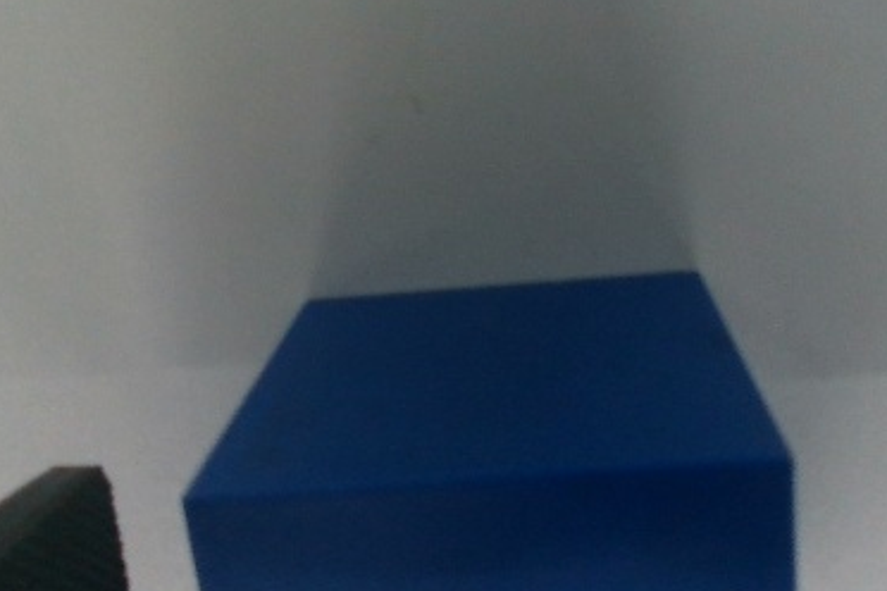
My hand camera: how far up or down to the cube at (494, 484) from my aim? Tell me briefly.
Estimate: 1.1cm up.

Looking at this photo, what's the depth of the cube at (494, 484)? Tell me briefly.
Maybe 11.0cm.

